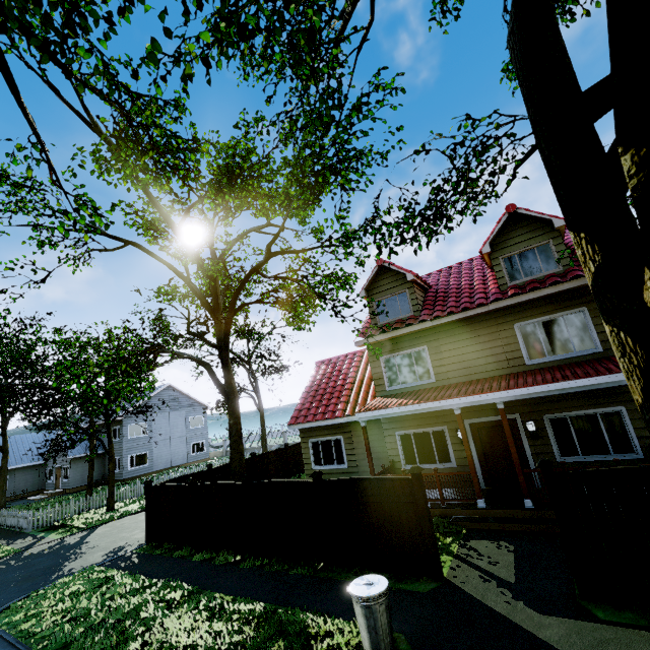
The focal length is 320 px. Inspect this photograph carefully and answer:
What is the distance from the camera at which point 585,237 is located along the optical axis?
10.3 feet

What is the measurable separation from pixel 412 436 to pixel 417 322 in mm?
4354

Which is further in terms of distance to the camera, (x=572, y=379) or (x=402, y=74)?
(x=402, y=74)

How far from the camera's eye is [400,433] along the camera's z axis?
1267 centimetres

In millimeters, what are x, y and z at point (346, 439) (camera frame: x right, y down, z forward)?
(1002, 5243, 14914)

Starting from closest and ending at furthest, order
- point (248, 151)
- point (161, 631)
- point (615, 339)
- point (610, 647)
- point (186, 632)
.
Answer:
point (615, 339), point (610, 647), point (186, 632), point (161, 631), point (248, 151)

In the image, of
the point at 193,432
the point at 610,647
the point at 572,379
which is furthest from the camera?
the point at 193,432

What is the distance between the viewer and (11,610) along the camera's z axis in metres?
9.09

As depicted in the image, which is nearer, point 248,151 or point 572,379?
point 572,379

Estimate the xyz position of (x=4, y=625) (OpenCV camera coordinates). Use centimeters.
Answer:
(-828, 776, 840)

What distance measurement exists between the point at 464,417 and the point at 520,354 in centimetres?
285

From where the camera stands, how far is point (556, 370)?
968 cm

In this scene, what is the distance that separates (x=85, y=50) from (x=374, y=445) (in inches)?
568

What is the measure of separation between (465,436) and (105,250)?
16460 millimetres

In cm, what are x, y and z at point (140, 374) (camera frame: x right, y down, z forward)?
(-733, 196, 1292)

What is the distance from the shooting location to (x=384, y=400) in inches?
480

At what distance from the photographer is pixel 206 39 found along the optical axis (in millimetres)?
3326

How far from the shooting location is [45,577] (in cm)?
1123

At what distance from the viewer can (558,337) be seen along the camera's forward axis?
10.3 meters

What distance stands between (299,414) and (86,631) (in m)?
10.2

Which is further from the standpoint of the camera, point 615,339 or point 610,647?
point 610,647

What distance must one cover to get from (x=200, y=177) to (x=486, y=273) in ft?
36.4

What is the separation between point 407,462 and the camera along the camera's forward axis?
12.4m
